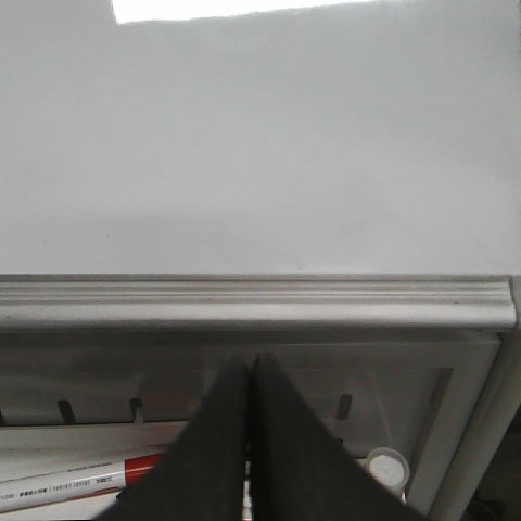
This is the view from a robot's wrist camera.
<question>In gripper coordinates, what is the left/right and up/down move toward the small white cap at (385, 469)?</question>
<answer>Move 5.5 cm right and 9.4 cm down.</answer>
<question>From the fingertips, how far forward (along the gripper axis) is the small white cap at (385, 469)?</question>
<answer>Close to 7.8 cm.</answer>
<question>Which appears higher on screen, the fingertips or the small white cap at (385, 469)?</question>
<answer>In the picture, the fingertips appear higher than the small white cap at (385, 469).</answer>
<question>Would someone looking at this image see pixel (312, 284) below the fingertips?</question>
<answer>No.</answer>
